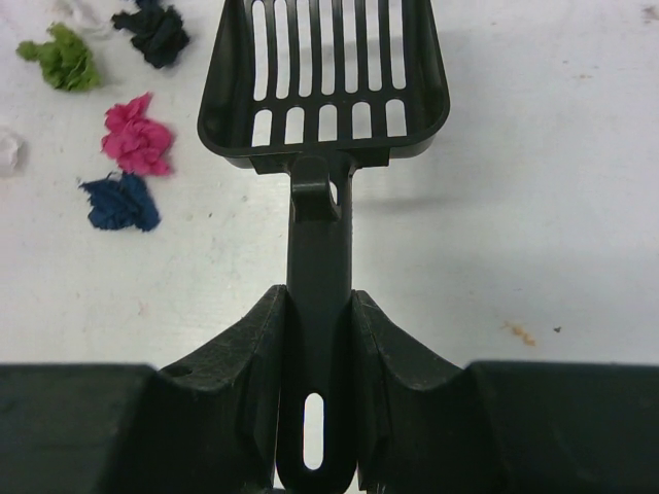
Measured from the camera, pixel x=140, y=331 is 29.8cm away.
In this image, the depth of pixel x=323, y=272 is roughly 13.0cm.
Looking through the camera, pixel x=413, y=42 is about 18.1cm away.
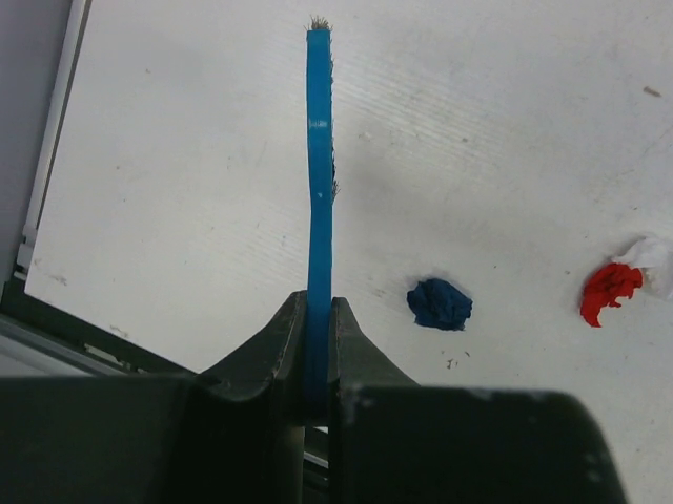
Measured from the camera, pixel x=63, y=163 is 33.7cm away.
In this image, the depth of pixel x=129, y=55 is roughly 31.0cm.
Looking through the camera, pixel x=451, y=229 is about 31.0cm away.
